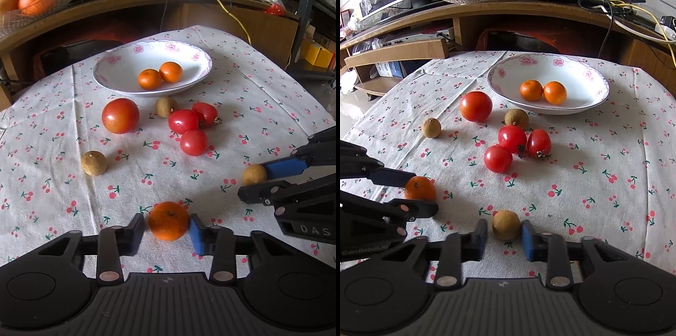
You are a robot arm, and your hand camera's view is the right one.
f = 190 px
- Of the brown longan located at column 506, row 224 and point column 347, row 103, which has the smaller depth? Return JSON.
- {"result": "brown longan located at column 506, row 224"}
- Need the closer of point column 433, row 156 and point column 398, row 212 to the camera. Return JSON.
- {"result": "point column 398, row 212"}
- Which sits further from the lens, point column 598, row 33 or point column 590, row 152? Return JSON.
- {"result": "point column 598, row 33"}
